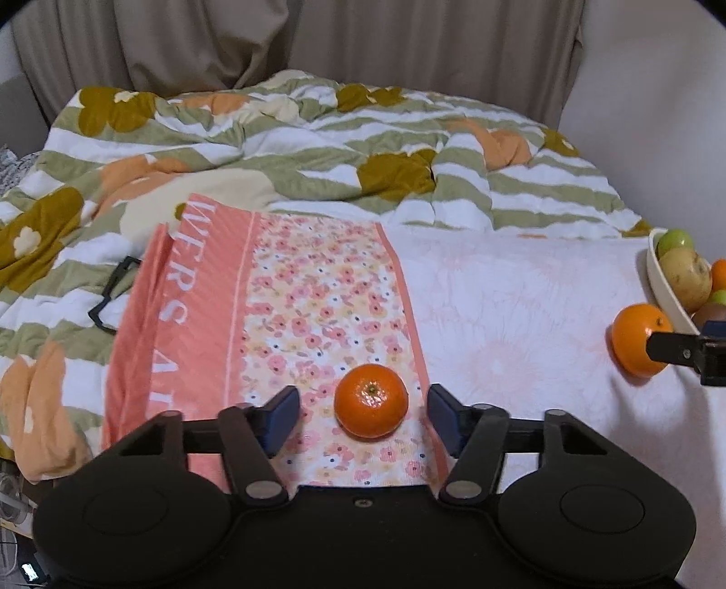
Input: What's the distance to the spot at column 181, row 258 from the camera position? Answer in cm. Roughly is fine.
Output: 22 cm.
Input: Which is nearer in depth, the spot at column 566, row 132 or the spot at column 318, row 461?
Output: The spot at column 318, row 461.
Input: What's the depth to the spot at column 217, row 182? Answer in cm. Roughly is fine.
Output: 52 cm.
Input: From the camera's point of view, is the spot at column 569, row 213 more than 30 cm away?
Output: Yes.
Input: Is the spot at column 319, row 75 nearer to the camera than the spot at column 366, row 446, or the other way round?
Output: The spot at column 366, row 446.
